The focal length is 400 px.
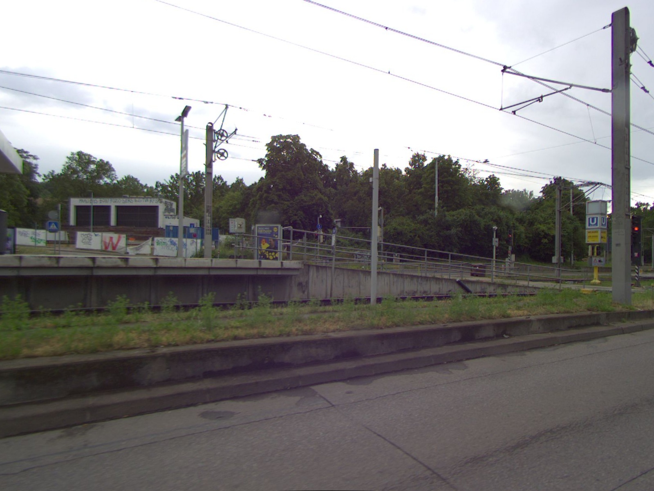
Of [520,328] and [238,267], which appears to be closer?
[520,328]

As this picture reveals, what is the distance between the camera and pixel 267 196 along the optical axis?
3680cm

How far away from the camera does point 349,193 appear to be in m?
56.6

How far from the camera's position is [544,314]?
7.53 meters

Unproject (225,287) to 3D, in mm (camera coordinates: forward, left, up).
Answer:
(10348, 2621, -1042)

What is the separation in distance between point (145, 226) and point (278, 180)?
3367 centimetres

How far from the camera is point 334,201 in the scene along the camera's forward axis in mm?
56991

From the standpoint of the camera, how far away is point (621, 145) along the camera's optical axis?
394 inches

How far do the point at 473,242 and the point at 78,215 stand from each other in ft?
194

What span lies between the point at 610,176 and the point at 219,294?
33.7 ft

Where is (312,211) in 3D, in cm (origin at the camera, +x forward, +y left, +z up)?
(3759, 130, 302)

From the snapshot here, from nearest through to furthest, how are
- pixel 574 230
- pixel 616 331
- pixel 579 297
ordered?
1. pixel 616 331
2. pixel 579 297
3. pixel 574 230

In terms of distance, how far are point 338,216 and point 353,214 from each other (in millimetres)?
2900

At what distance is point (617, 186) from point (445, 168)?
4326 centimetres

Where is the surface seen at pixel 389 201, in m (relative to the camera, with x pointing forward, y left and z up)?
(54.66, -8.45, 5.82)

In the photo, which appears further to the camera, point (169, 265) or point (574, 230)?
point (574, 230)

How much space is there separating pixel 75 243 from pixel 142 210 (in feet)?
71.6

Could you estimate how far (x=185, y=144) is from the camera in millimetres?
11284

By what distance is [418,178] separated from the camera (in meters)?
63.1

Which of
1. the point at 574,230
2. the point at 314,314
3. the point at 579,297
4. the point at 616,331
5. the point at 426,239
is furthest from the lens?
the point at 574,230

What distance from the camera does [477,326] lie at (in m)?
6.52

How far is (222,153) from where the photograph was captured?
19.9m
